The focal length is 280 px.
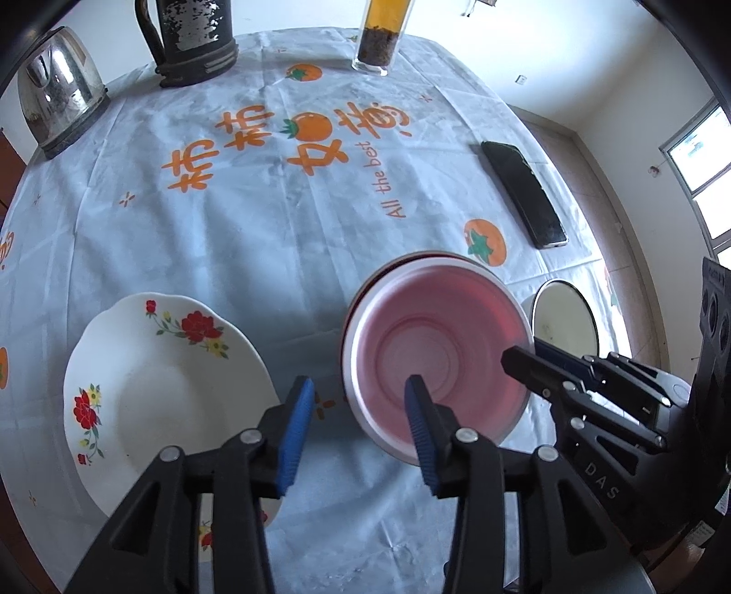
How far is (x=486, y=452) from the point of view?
6.8 cm

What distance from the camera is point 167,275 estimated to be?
0.612ft

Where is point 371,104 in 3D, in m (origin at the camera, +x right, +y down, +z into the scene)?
(0.017, -0.262, 0.281)

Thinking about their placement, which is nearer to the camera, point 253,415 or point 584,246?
point 253,415

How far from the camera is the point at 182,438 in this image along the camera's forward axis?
0.149 m

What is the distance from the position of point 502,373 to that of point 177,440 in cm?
22.1

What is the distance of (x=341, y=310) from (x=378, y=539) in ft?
0.608

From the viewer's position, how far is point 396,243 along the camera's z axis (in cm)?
23.0

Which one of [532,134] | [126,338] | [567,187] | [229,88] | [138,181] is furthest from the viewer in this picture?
[532,134]

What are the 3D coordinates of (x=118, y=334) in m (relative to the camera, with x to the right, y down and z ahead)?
(-0.161, 0.015, 0.137)

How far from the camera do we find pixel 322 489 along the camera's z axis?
169mm

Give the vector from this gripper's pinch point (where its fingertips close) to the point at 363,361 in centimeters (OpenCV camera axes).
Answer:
(0.4, -0.8, 2.0)

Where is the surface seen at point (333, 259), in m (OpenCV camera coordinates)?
(-0.019, -0.041, 0.216)

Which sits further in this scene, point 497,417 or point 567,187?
point 567,187

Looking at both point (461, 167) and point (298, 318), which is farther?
point (461, 167)

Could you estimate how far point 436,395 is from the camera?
0.177 meters

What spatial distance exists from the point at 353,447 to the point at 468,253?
0.192m

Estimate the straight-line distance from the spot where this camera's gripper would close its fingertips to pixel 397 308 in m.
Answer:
0.058

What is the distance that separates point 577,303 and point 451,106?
32.3 cm

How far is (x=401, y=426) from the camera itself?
0.148m

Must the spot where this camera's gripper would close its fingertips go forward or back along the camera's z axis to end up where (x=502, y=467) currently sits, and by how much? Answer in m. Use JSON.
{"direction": "back", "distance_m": 0.069}

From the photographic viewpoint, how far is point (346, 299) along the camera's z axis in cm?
20.9

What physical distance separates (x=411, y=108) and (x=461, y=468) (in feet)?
1.281

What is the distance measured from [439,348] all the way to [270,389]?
0.367 feet

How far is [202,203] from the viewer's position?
0.207 metres

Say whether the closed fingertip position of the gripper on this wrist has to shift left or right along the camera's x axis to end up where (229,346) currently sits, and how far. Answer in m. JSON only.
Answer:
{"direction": "left", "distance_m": 0.073}

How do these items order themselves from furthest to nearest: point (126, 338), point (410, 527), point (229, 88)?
point (229, 88), point (410, 527), point (126, 338)
